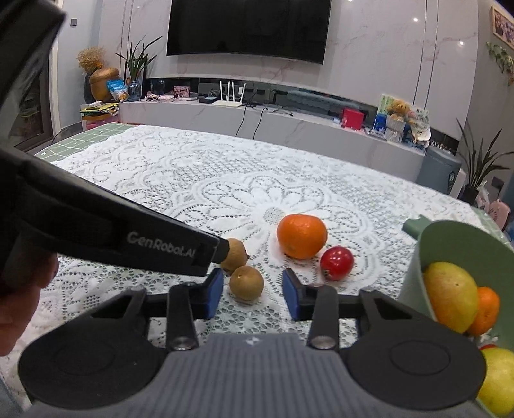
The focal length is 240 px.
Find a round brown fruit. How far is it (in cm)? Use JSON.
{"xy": [247, 282], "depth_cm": 17.1}
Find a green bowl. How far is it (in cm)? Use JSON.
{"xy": [432, 237], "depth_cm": 15.3}
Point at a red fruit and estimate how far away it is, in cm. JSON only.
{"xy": [336, 261], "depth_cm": 19.8}
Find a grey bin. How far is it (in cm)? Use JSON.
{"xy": [439, 167], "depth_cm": 106.6}
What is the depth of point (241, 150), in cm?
46.9
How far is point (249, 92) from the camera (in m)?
1.632
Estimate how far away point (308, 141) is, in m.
1.470
